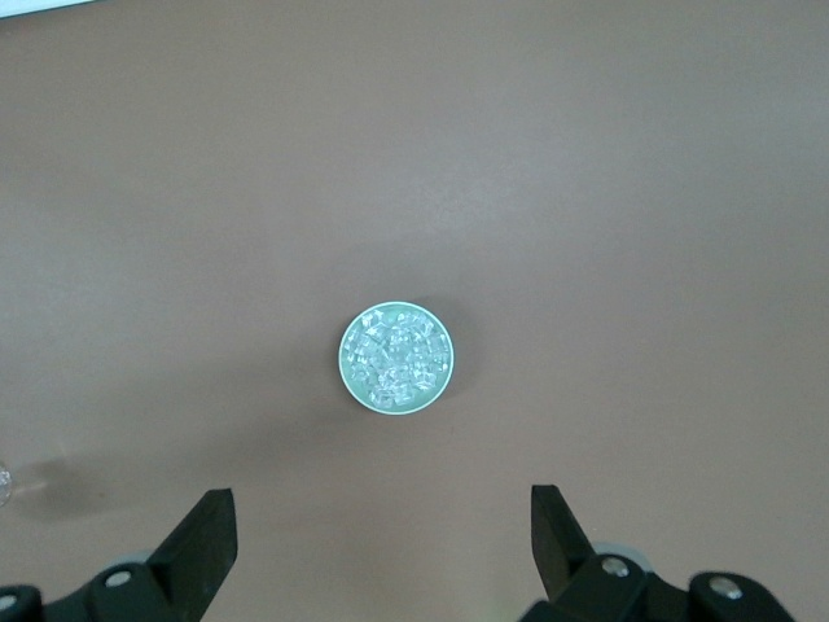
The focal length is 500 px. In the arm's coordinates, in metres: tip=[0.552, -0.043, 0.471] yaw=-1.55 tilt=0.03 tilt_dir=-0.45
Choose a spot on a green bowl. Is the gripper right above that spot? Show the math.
Green bowl: at (395, 346)
Going straight down, the gripper lands at: (399, 330)
Offset right in the picture ≈ -0.005 m
Offset up in the picture ≈ -0.020 m
Picture right, in the arm's axes = (cos(yaw), sin(yaw)) = (cos(-1.55), sin(-1.55)) = (0.021, -1.000)
Picture up, in the arm's axes = (-sin(yaw), cos(yaw)) = (1.000, 0.021)
Move = offset right * picture right + offset up * picture up = -0.005 * (0.021, -1.000) + (-0.020) * (1.000, 0.021) = (-0.020, 0.005) m
Target = tip + move = (0.552, -0.043) + (-0.020, 0.005) = (0.532, -0.038) m
Distance to move = sqrt((-0.020)^2 + 0.005^2) = 0.021 m
Lined up (within 0.02 m)? 0.021 >= 0.02, so no
